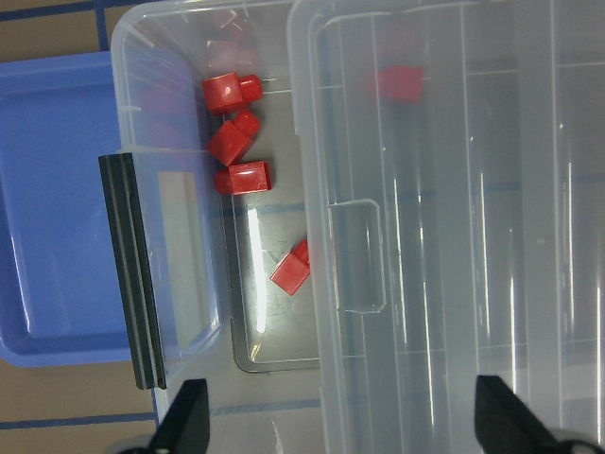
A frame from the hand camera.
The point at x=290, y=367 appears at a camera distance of 510 millimetres.
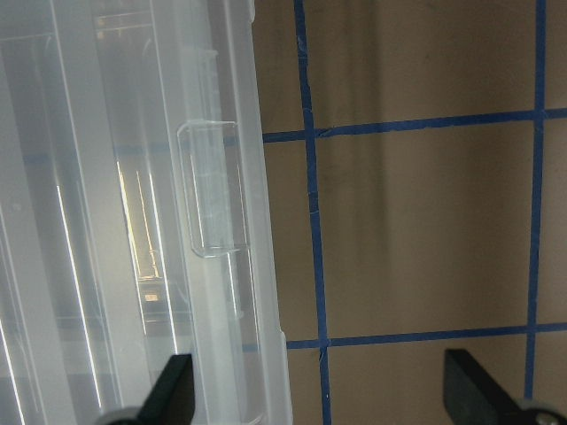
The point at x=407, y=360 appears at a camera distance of 481 millimetres.
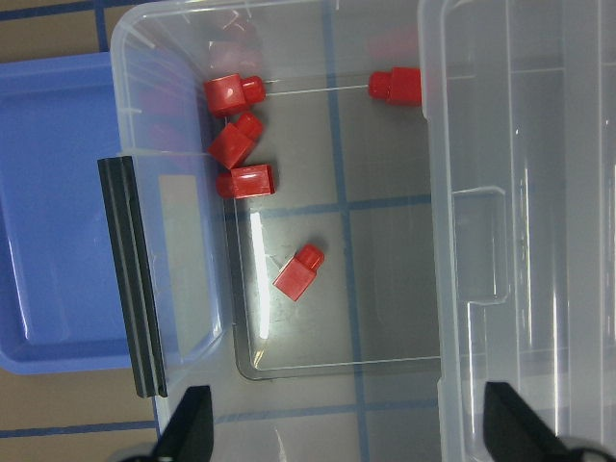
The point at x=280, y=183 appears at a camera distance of 483 millimetres.
